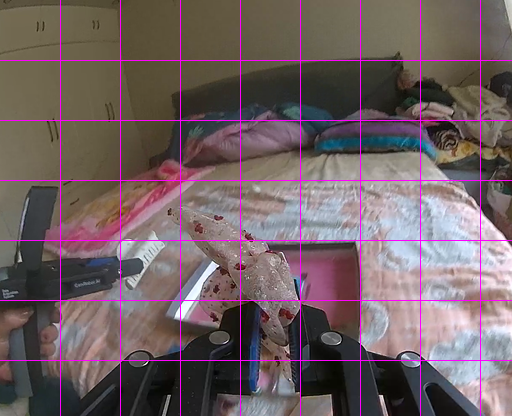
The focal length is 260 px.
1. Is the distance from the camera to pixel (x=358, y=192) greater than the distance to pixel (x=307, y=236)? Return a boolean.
true
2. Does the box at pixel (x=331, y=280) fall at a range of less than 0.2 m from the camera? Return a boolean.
false
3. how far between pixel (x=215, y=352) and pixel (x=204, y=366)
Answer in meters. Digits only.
0.008
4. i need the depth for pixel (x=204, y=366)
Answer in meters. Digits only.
0.061
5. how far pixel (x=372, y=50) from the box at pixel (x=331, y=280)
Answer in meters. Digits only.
2.195
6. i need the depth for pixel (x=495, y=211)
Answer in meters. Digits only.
1.012
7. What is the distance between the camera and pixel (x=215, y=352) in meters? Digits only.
0.069
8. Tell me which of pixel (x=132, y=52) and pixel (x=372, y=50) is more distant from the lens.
pixel (x=132, y=52)
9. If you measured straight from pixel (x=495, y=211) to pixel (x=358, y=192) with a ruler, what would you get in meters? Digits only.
1.073
